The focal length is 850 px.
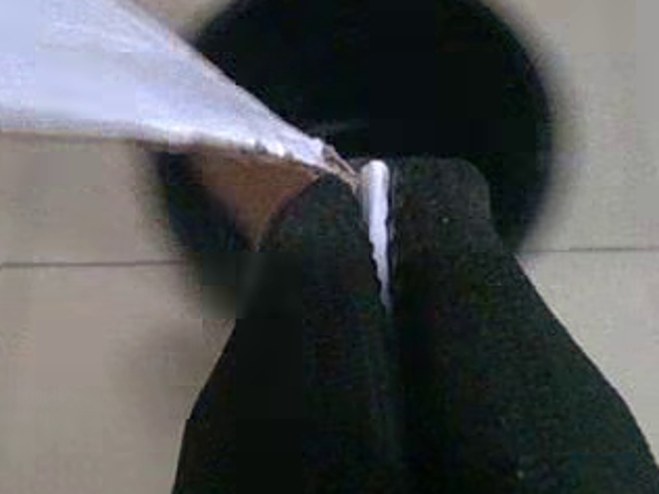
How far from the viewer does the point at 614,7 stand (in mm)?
795

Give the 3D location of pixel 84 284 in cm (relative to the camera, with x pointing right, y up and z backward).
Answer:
(-21.8, -3.3, -75.7)

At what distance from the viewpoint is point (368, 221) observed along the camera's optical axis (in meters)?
0.082

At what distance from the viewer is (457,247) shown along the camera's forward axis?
73mm

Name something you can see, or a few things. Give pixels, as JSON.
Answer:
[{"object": "bin", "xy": [365, 69]}]

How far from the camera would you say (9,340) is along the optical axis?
0.749 metres

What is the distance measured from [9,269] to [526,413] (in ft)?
2.527

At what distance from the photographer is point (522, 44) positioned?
20.39 inches

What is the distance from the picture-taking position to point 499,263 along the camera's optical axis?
0.240 feet

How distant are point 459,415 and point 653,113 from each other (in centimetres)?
75.9

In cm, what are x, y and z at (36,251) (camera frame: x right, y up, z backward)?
(-26.7, -0.3, -77.2)

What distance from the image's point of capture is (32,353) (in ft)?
2.435

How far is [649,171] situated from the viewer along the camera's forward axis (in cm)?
74.0
